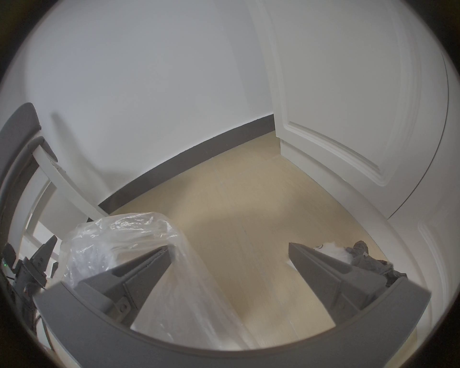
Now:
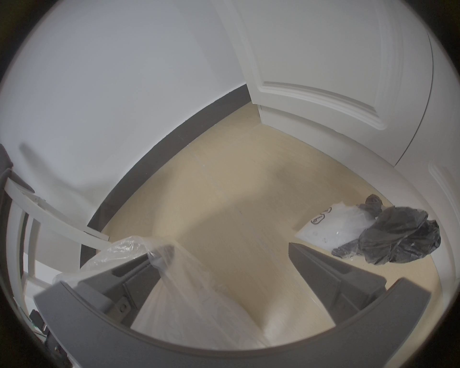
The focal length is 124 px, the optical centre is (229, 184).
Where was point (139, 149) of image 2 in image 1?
[166, 152]
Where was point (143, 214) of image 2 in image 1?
[156, 210]
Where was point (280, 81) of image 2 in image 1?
[303, 124]
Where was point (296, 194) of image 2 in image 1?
[296, 226]
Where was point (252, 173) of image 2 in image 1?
[262, 200]
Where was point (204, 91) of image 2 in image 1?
[235, 114]
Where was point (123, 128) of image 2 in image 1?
[157, 130]
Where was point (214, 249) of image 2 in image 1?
[215, 257]
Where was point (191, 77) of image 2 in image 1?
[226, 99]
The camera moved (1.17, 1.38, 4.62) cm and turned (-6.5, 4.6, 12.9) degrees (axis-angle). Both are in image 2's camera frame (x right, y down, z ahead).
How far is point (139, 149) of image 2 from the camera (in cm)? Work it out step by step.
Same point in image 1: (166, 152)
Lens distortion: too large to triangulate
Depth by eye ~ 40.4 cm
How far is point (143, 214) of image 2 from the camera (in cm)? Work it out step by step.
Same point in image 1: (156, 210)
Lens distortion: too large to triangulate
Depth by eye ~ 38.9 cm
